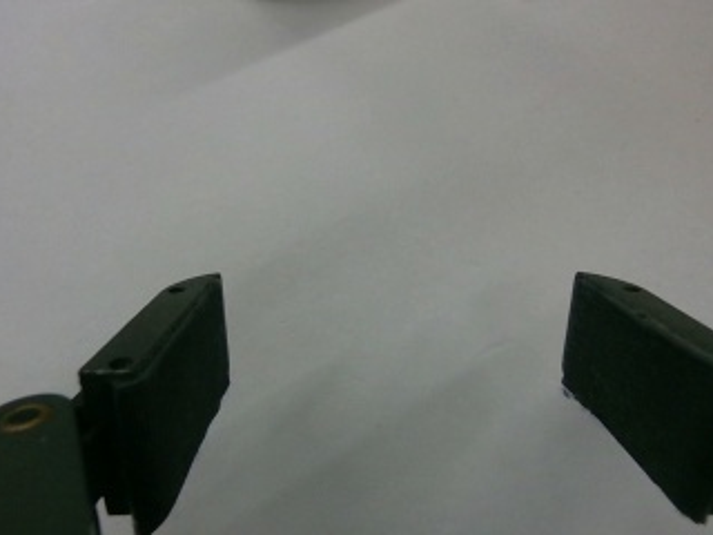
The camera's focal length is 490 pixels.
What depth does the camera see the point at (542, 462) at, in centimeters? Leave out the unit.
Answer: 11.4
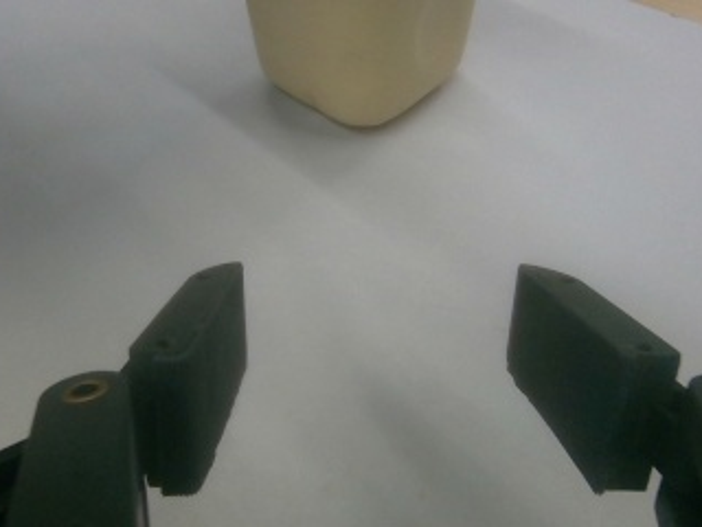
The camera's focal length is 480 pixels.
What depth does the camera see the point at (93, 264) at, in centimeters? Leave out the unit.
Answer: 18.3
